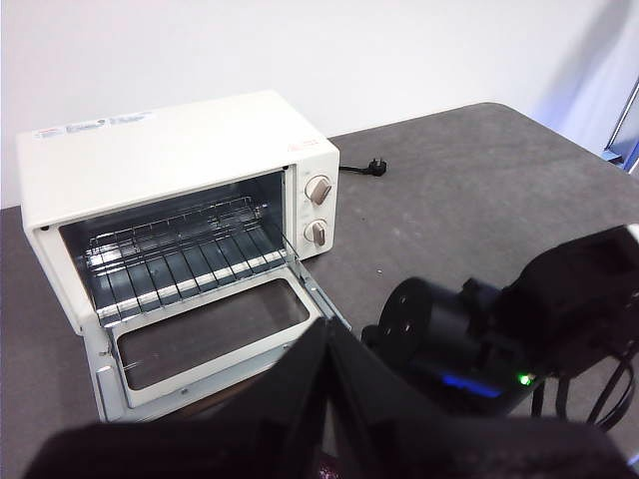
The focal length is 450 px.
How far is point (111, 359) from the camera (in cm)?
51.4
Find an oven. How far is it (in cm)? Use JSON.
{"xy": [174, 220], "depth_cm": 70.2}
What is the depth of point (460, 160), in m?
0.972
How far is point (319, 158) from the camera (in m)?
0.569
